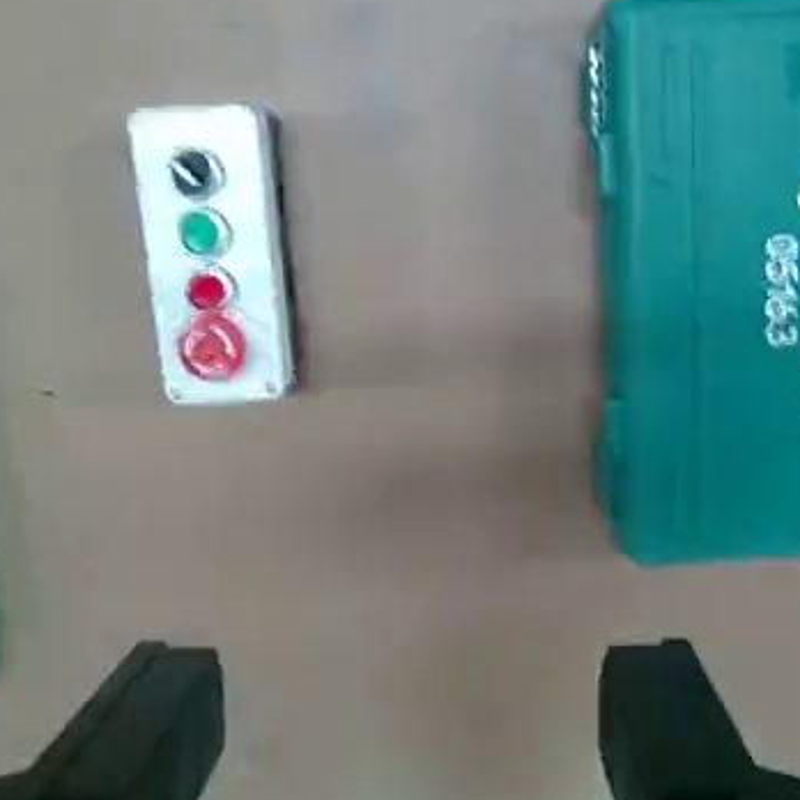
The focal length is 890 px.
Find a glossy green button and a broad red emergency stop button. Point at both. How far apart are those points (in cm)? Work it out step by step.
Glossy green button: pixel (203, 231), depth: about 50.4 cm
Broad red emergency stop button: pixel (214, 345), depth: about 51.1 cm
Difference in the image plane: about 6.5 cm
Depth difference = 51.1 - 50.4 = 0.7 cm
Total distance = sqrt(difference in the image plane^2 + depth difference^2) = sqrt(6.5^2 + 0.7^2) = 6.5 cm
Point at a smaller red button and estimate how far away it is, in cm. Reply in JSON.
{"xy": [208, 288], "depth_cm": 51.1}
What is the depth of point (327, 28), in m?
0.55
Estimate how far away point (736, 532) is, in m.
0.55
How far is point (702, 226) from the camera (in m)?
0.51
